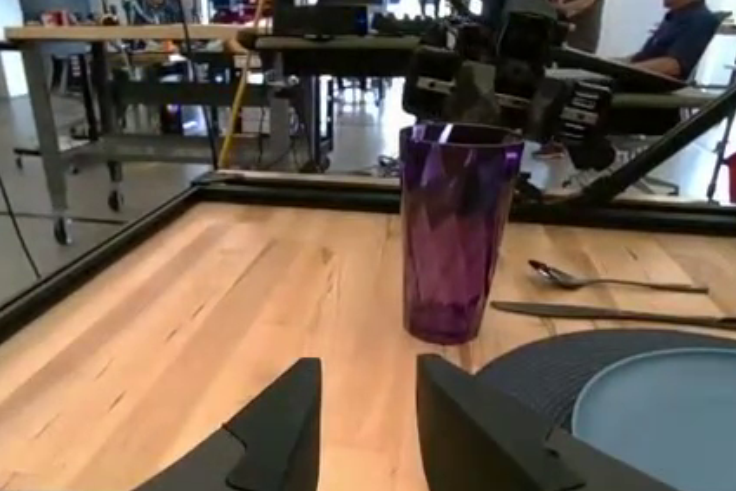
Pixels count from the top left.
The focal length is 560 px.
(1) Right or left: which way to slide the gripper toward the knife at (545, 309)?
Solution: Right!
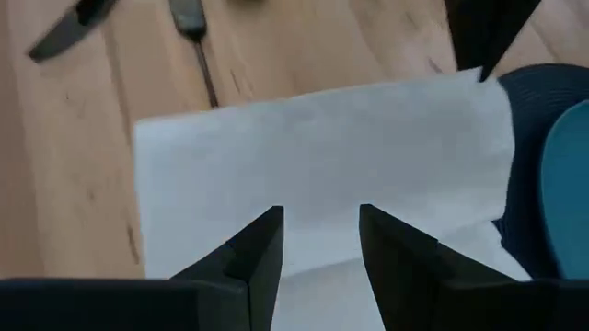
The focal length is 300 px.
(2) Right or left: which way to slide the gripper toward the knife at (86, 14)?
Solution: Left!
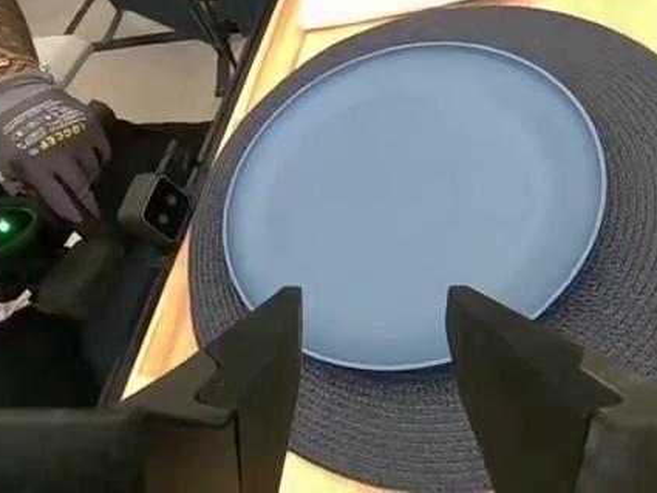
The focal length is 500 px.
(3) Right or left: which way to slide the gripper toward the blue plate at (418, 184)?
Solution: Right!
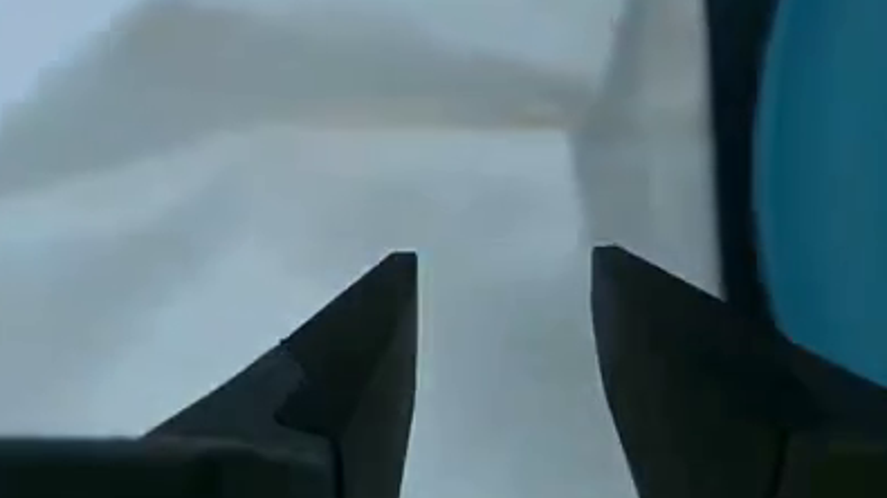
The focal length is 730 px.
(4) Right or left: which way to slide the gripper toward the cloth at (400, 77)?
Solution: Left!
